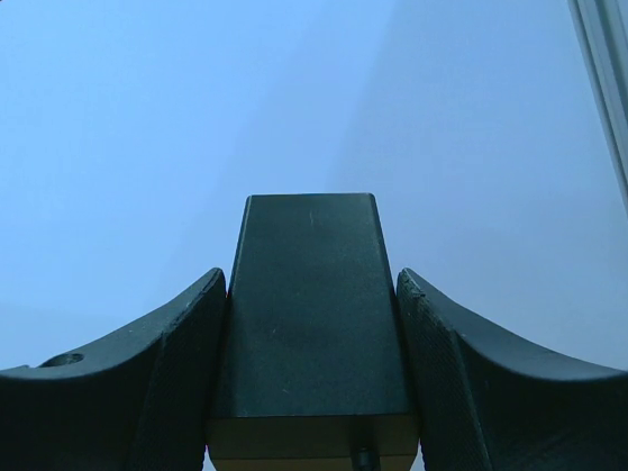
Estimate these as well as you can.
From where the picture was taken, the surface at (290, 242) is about 15.6 cm away.
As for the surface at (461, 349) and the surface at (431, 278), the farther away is the surface at (431, 278).
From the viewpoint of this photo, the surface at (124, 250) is 61.1 cm away.
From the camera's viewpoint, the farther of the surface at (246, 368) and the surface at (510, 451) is the surface at (246, 368).
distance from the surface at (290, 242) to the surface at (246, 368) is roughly 5.2 cm
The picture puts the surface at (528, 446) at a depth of 6.2 cm.
